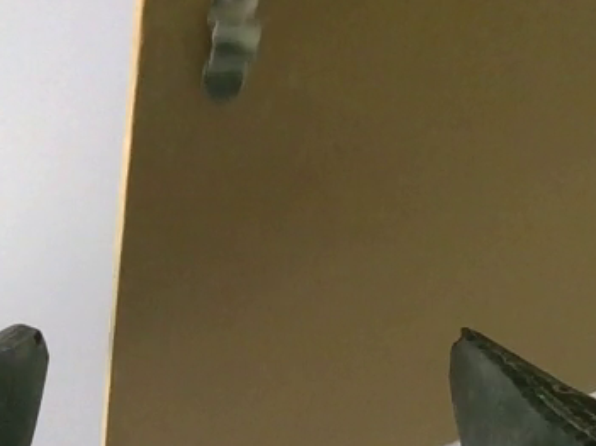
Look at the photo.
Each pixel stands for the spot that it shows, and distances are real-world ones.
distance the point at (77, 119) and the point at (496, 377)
502mm
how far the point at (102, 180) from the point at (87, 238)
49mm
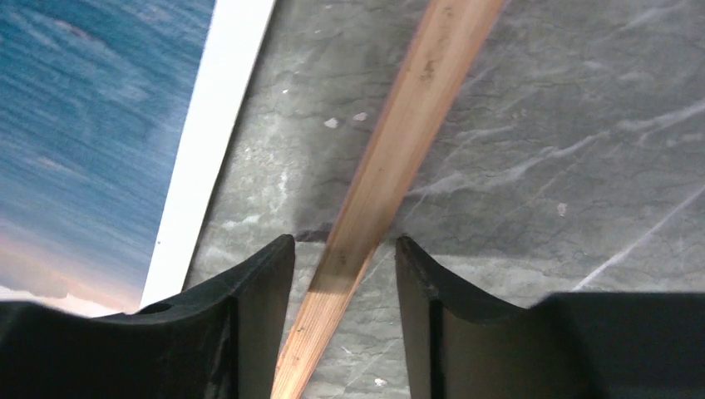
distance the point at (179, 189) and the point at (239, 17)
72mm
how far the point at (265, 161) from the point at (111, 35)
65mm
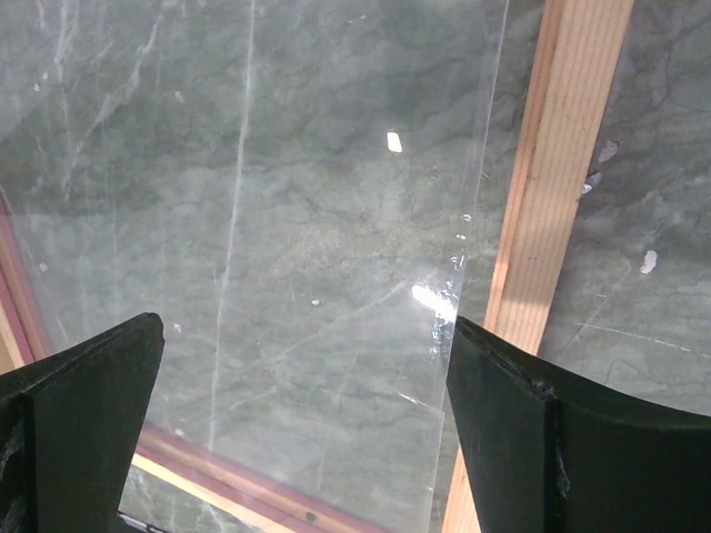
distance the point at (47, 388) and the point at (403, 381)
163mm
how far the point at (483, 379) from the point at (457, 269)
80mm
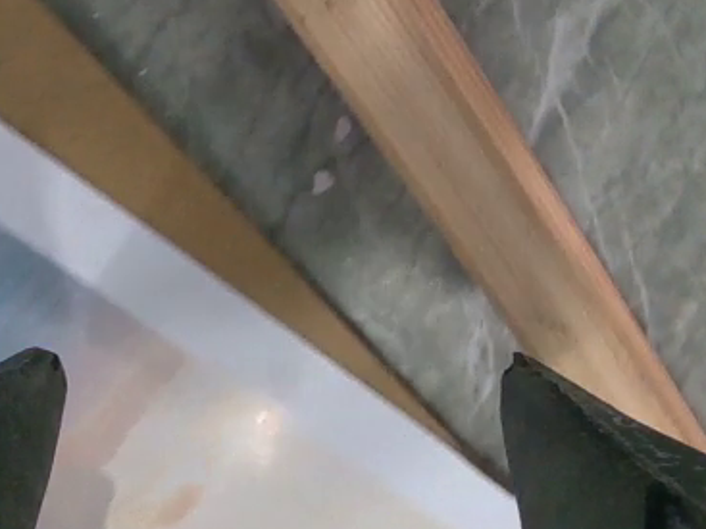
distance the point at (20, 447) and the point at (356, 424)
73mm
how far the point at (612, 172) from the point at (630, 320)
31mm
